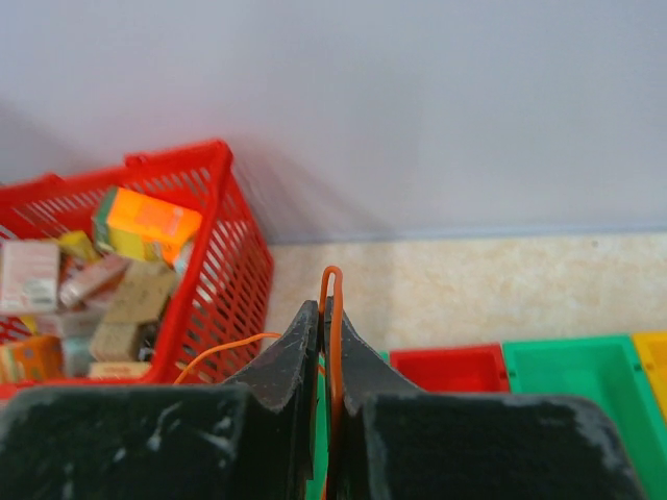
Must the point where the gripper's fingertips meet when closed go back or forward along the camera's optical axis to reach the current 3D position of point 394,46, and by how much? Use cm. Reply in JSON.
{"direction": "forward", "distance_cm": 25.4}

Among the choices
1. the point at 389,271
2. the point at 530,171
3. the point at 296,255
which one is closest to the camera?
the point at 530,171

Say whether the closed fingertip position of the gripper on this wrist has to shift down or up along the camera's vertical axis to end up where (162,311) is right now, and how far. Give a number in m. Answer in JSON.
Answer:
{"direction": "down", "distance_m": 0.053}

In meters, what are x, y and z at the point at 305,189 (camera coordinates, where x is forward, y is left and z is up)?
(0.606, 0.041, 0.095)

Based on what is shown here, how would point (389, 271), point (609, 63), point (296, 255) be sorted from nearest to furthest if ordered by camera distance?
point (609, 63), point (389, 271), point (296, 255)

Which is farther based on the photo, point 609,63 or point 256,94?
point 256,94

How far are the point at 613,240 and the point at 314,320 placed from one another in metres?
0.573

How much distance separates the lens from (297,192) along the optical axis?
24.26 inches

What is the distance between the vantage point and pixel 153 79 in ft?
1.601

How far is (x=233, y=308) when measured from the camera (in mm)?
519

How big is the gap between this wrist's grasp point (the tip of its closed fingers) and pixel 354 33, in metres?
0.346

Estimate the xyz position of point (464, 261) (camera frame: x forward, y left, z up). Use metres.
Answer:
(0.591, -0.190, -0.012)

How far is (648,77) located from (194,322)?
515mm

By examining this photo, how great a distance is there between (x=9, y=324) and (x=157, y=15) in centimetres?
52.6

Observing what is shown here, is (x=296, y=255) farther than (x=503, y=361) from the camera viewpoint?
Yes

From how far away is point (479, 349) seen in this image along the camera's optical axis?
17.10 inches

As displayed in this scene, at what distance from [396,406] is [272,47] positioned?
1.513ft

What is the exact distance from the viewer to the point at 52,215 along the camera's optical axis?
642 mm

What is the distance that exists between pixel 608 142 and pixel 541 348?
0.796 ft

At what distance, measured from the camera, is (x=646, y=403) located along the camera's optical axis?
365 mm

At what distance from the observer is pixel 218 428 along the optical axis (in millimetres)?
32

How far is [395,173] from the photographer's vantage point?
548 millimetres

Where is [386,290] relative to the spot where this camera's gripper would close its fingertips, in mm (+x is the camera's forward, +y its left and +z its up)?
(454, -81, -34)

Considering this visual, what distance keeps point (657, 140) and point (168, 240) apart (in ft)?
1.976

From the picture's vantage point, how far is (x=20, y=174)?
2.305ft

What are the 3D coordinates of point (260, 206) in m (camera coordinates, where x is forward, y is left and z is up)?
(0.661, 0.119, 0.075)
